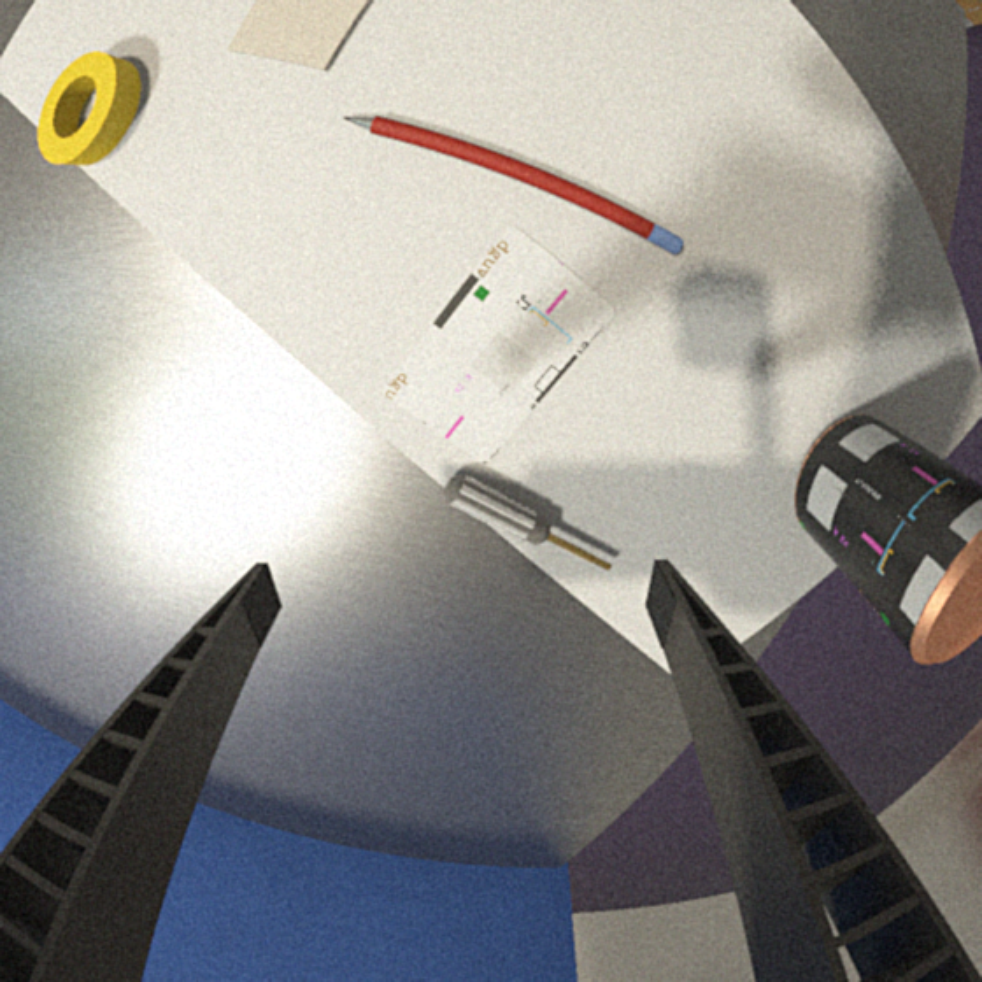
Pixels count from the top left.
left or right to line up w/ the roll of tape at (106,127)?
Left
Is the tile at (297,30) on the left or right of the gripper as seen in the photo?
Left
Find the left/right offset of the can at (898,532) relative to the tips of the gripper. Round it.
Right by 6 inches
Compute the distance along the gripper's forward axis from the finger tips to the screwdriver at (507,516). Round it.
3 inches
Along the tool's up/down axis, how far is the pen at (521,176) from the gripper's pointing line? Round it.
Up by 4 inches
